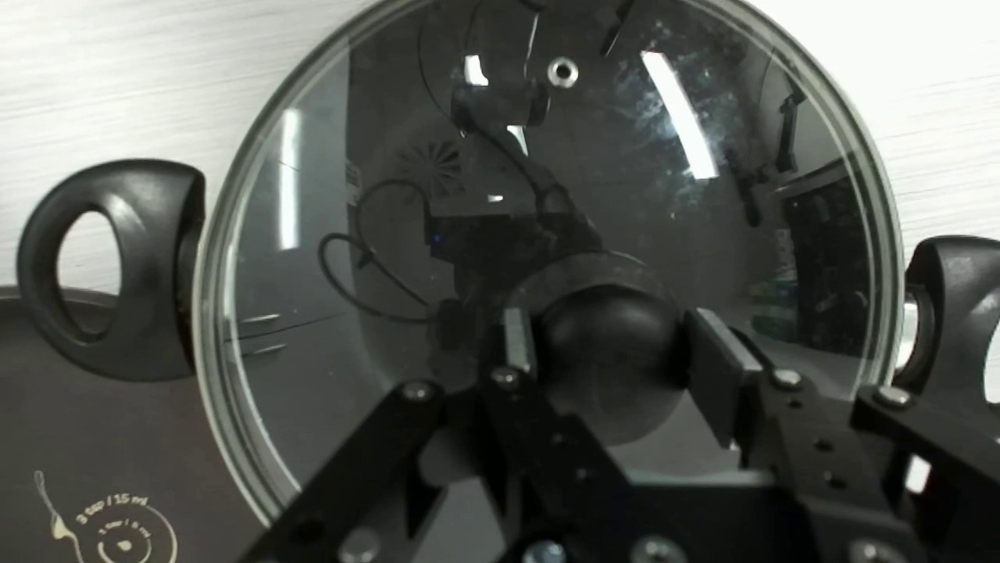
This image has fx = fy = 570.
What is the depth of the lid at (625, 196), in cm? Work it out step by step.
Real size ≈ 24.8 cm
Edge pixels: (197, 287), (870, 145)
Size in the image = sqrt((870 - 197)^2 + (287 - 145)^2) = 688 px
Distance from the camera = focal length * real size / size in the image = 570 * 24.8 / 688 = 20.5 cm
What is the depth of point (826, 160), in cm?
21.3
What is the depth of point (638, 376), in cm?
16.1
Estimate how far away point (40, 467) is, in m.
0.322
